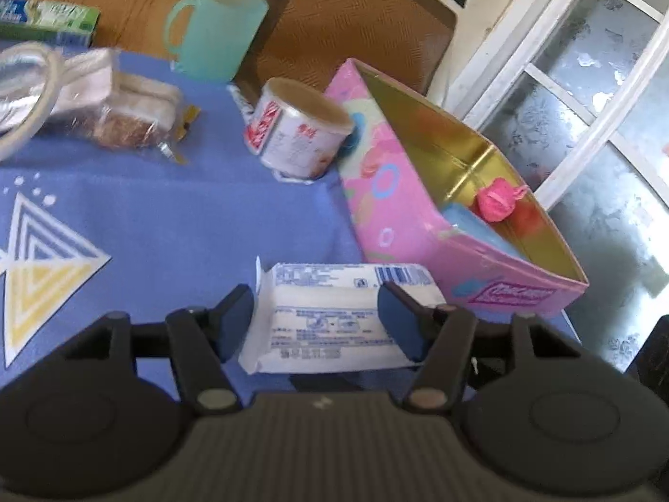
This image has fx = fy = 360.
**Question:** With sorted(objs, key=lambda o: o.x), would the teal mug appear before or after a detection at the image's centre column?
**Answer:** before

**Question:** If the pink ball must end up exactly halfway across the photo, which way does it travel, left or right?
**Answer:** left

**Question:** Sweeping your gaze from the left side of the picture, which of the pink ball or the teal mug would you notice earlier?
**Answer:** the teal mug

